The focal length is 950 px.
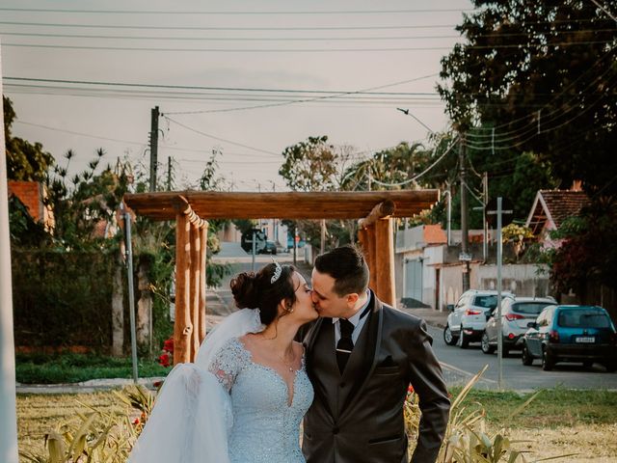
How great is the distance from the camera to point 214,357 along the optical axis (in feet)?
15.5

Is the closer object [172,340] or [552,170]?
[172,340]

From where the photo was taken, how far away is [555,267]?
30.9m

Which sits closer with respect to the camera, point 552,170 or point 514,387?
point 514,387

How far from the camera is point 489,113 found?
26.8 metres

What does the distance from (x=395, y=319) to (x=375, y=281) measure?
17.6 feet

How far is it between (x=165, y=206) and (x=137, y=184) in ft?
52.2

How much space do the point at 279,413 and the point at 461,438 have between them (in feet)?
8.56

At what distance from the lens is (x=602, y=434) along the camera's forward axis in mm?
11586

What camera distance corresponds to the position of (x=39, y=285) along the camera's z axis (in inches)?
856

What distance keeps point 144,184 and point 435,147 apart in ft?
151

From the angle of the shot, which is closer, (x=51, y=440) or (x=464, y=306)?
(x=51, y=440)

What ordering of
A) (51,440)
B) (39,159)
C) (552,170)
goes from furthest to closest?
(39,159), (552,170), (51,440)

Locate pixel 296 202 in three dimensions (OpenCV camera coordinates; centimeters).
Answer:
(-12, -29, 948)

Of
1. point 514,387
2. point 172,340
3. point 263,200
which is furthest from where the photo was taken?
point 514,387

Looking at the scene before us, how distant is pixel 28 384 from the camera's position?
57.9 ft

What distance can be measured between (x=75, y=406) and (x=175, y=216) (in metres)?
5.09

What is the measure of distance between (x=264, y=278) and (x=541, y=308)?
21.0 meters

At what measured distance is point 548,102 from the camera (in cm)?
2572

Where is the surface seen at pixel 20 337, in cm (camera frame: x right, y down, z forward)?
(-650, 238, 2144)

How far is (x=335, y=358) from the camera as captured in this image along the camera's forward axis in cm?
466

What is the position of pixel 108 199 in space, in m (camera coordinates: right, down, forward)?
(-4.89, -0.79, 23.22)

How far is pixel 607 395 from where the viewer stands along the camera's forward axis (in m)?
15.3
